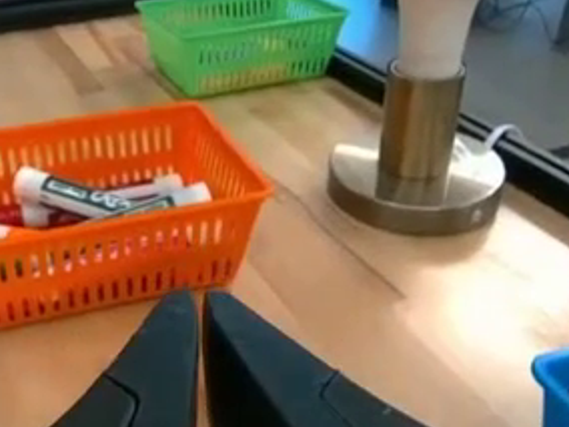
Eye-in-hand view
The scene depth at the white-and-black marker at [91, 199] is 33.1 cm.
A straight line from the orange-red bin at [101, 239] to the white-and-black marker at [91, 199] would be 6.1 cm long.
The 3D distance between the spot at pixel [529, 103] and the spot at pixel [113, 337] comes to 270.3 cm.
The distance from the camera to the orange-red bin at [101, 239] comes out to 27.7 cm.
The z-distance from the camera to the spot at pixel [219, 357] is 8.9 cm.
The depth of the spot at pixel [529, 103] is 275.6 cm.
